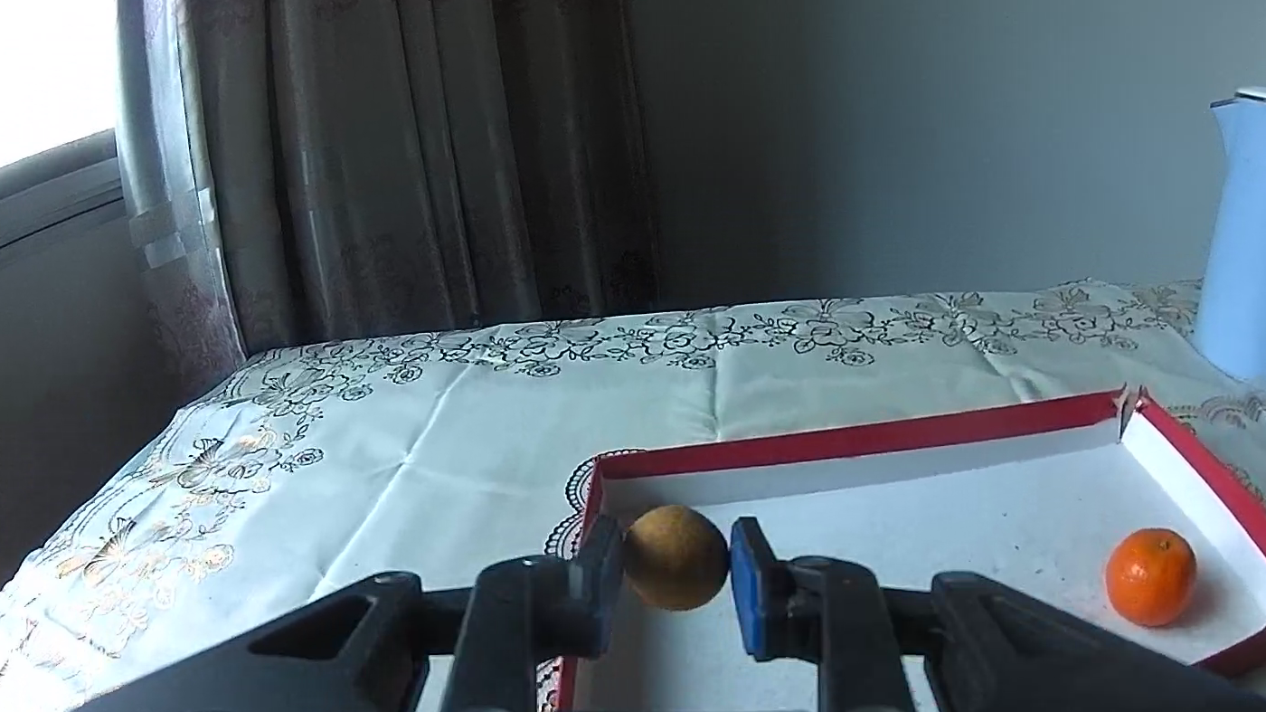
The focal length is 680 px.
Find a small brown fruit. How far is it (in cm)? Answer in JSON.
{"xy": [676, 555], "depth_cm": 13.0}
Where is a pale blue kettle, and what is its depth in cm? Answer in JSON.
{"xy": [1249, 323], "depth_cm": 38.7}
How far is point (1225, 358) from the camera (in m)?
0.411
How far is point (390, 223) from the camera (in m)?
0.777
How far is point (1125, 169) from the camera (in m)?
0.850
